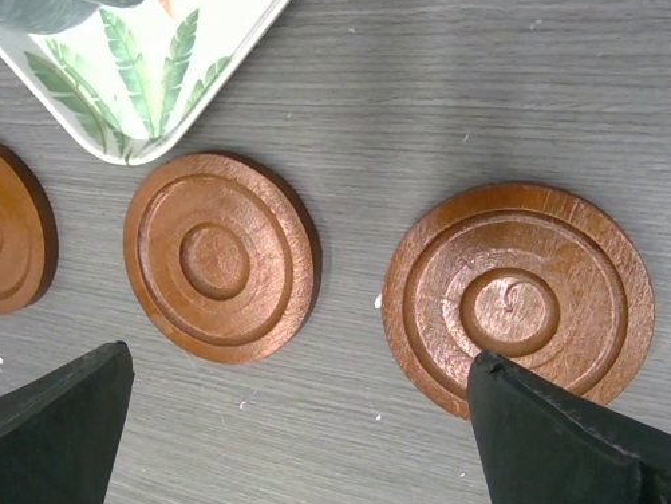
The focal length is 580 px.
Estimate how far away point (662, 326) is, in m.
0.233
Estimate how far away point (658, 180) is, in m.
0.218
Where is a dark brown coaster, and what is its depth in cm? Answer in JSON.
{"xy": [517, 282], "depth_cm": 24.2}
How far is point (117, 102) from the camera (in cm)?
29.2
